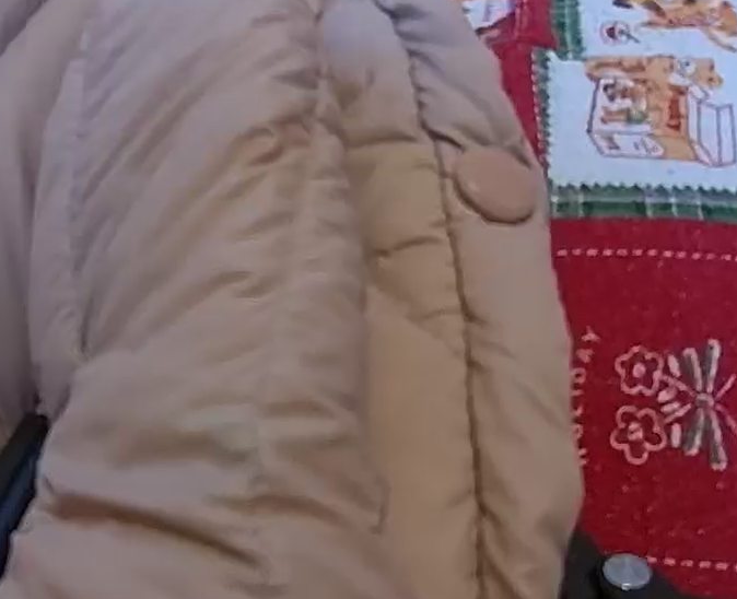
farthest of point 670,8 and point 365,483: Point 670,8
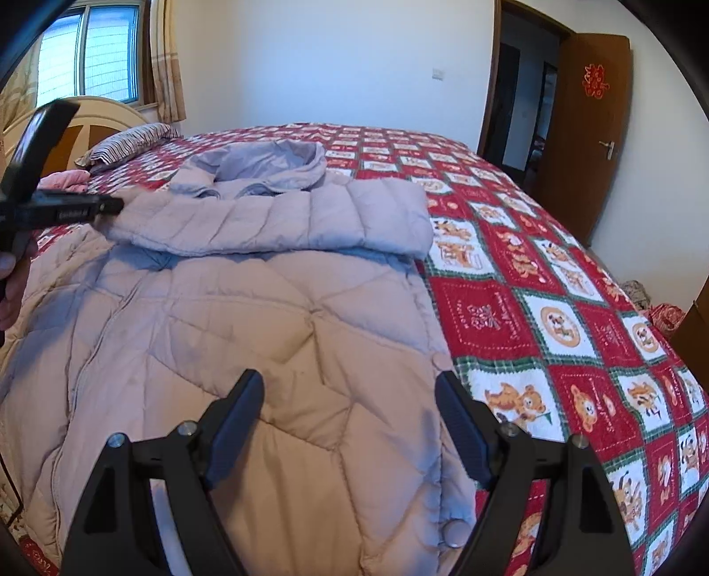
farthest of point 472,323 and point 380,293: Point 472,323
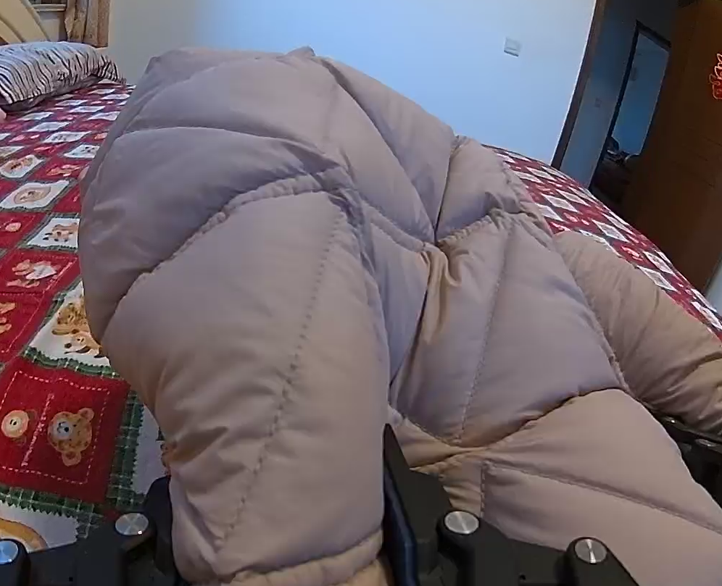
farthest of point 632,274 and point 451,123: Point 451,123
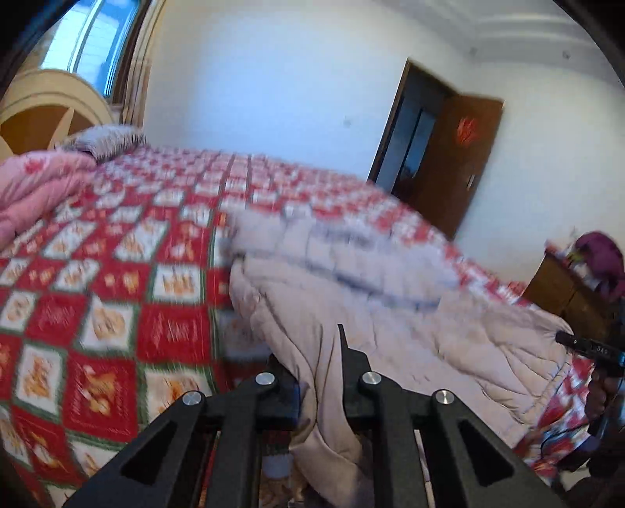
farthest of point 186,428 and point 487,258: Point 487,258
